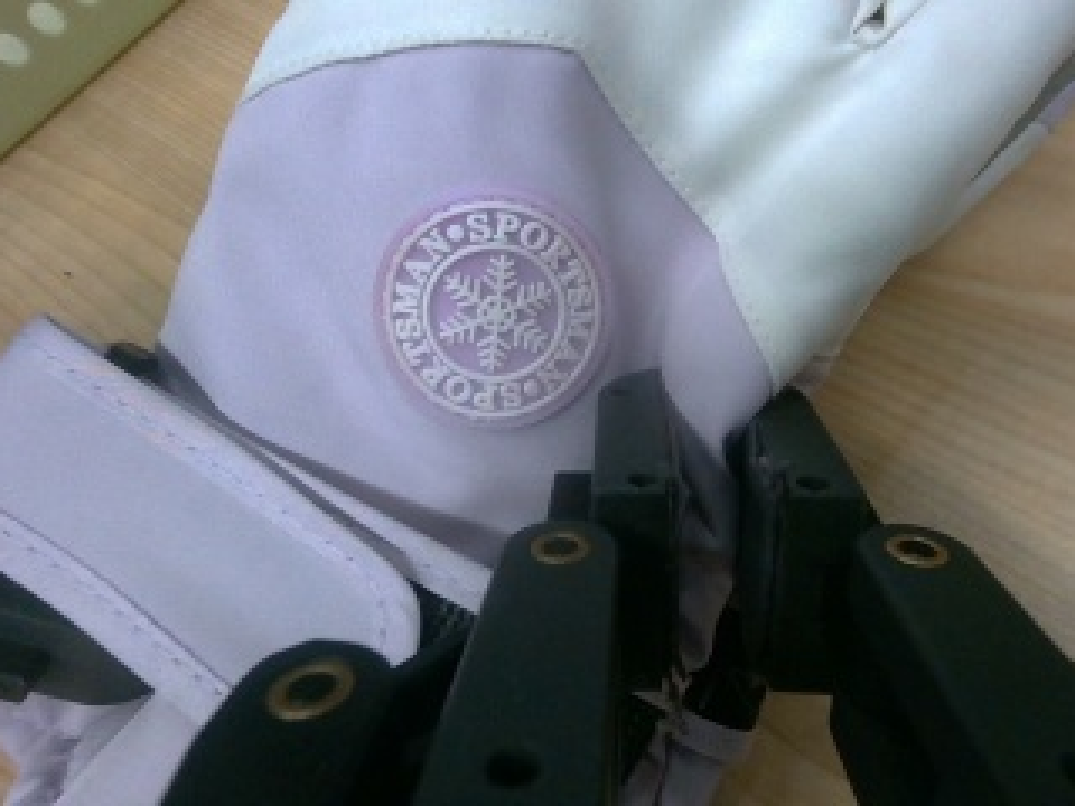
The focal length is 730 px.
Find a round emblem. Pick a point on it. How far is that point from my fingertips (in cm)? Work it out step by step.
Where the fingertips would meet: at (681, 445), depth: about 11.2 cm
Round emblem: at (488, 300), depth: about 9.3 cm
Forward = object depth - fingertip depth = 9.3 - 11.2 = -1.9 cm
Right of the fingertips: about -2.6 cm
Down from the fingertips: about -2.0 cm
Distance = sqrt(forward^2 + right^2 + down^2) = sqrt((-1.9)^2 + (-2.6)^2 + (-2.0)^2) = 3.8 cm
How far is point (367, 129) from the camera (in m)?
0.092
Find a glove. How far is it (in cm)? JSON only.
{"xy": [552, 193], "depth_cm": 9.1}
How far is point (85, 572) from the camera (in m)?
0.084
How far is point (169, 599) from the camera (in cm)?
8.5
